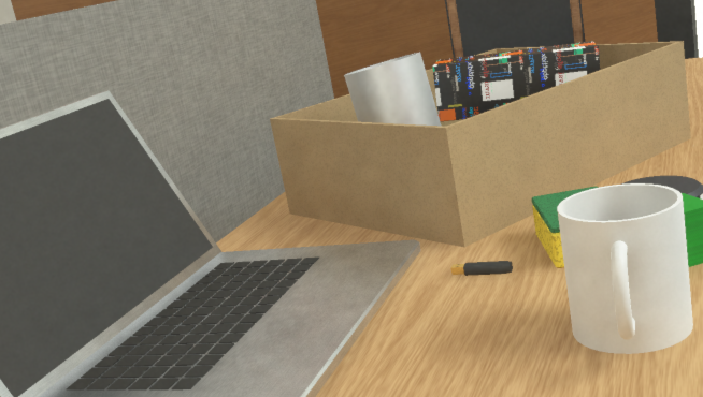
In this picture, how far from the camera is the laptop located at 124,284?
About 83.8 cm
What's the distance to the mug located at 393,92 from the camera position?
About 98.8 cm
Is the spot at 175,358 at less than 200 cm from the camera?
Yes
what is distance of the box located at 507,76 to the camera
About 107.8 cm
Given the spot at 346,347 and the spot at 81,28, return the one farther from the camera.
The spot at 81,28
